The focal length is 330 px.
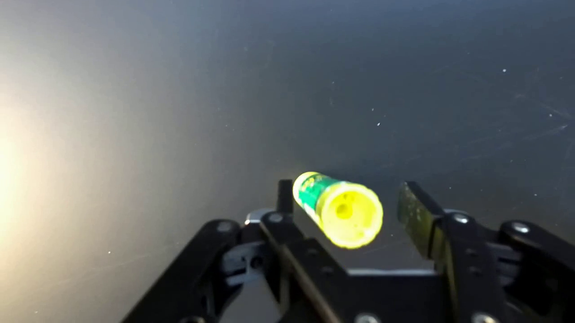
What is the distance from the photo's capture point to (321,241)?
0.277 meters

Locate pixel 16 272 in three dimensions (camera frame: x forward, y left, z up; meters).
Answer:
(0.250, 0.207, -0.083)

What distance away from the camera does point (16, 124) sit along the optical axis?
0.242m

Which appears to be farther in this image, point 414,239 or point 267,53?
point 267,53

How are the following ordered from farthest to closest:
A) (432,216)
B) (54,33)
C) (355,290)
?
1. (54,33)
2. (432,216)
3. (355,290)

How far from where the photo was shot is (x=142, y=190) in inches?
10.09

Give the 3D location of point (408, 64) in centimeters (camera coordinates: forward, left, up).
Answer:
(27.4, -9.9, 8.2)

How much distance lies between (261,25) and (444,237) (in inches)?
8.24

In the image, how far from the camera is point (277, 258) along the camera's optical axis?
0.341ft

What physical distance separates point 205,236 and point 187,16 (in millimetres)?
202

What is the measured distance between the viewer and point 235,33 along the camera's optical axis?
0.256m

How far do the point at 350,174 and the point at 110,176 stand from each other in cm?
18.9

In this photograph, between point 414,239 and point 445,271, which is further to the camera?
point 414,239

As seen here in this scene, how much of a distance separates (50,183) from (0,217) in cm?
4.4

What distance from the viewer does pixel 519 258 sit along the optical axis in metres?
0.112

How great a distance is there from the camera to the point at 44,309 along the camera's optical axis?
0.255 meters

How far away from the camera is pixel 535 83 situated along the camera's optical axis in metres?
0.288

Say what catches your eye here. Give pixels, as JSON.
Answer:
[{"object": "glue stick", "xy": [350, 215]}]
